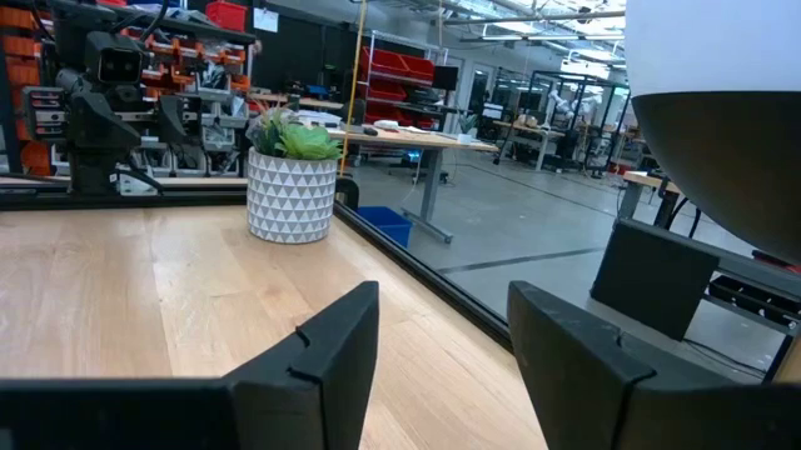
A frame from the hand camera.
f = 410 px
### For this image, determine the depth of the white planter at column 290, row 183. Measure in m. Leave out the unit.
0.562

### 0.2 m of clearance, enough for the white planter at column 290, row 183?
Yes.

